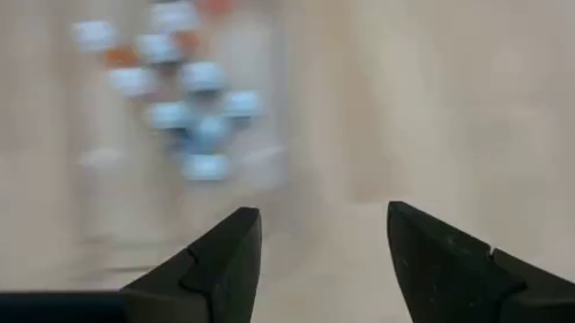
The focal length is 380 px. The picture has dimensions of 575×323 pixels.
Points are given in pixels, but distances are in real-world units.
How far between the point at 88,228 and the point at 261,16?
0.211 m

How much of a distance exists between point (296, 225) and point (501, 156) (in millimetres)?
174

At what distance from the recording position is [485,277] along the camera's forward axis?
0.062 m

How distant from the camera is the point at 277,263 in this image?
0.277 m

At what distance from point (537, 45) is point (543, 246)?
0.166m

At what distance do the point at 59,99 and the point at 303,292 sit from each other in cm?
23.7

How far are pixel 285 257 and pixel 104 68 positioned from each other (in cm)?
20.3

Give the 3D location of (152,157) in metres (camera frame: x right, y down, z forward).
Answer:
(-0.102, -0.003, 0.282)

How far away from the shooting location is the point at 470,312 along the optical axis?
0.066 m

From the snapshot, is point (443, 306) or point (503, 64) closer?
point (443, 306)

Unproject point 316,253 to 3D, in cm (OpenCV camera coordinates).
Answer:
(2.2, 6.9, 27.9)

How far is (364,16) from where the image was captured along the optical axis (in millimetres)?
301

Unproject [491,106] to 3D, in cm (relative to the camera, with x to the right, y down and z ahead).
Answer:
(16.6, -4.5, 29.8)

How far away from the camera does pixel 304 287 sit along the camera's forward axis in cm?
27.6

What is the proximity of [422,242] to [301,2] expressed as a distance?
264 mm

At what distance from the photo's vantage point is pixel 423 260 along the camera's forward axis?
0.082 m

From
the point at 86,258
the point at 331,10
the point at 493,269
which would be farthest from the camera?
the point at 331,10

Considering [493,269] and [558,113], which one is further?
[558,113]

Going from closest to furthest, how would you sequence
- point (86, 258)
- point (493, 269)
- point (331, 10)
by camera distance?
point (493, 269), point (86, 258), point (331, 10)

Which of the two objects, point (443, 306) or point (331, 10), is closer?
point (443, 306)

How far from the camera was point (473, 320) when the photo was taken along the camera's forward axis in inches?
2.55

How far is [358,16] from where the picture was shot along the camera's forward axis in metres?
0.301

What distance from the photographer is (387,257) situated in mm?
280
